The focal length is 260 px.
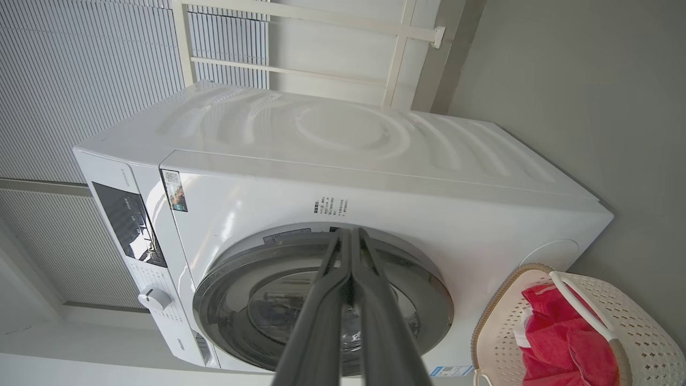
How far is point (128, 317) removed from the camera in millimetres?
1975

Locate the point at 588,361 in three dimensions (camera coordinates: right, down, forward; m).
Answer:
(0.295, 0.201, 0.298)

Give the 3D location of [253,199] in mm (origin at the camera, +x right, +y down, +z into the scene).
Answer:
(-133, 9, 385)

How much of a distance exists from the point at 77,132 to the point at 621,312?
2.022m

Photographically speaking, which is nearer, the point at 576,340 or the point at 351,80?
the point at 576,340

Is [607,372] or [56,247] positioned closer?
[607,372]

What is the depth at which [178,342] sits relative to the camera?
0.599 metres

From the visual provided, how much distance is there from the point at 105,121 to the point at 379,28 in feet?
4.490

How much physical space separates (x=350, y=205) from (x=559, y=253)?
36.9 centimetres

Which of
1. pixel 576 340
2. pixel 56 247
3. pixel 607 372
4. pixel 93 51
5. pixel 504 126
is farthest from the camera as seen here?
pixel 56 247

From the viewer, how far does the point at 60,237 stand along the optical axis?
159.5 centimetres

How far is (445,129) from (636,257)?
40.6 centimetres

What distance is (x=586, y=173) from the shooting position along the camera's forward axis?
480mm

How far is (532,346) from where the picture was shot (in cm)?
43.0

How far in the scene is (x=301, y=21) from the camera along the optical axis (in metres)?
1.042

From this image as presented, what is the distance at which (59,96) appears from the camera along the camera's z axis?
1.176 metres

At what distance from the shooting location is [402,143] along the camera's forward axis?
1.675 feet

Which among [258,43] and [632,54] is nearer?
[632,54]

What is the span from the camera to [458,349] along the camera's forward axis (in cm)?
61.6

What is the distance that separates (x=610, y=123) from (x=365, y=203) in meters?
0.469

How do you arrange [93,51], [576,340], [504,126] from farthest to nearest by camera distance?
1. [93,51]
2. [504,126]
3. [576,340]

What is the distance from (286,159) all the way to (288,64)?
90.4cm

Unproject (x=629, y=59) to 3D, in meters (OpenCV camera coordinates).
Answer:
(0.486, -0.228, 0.413)
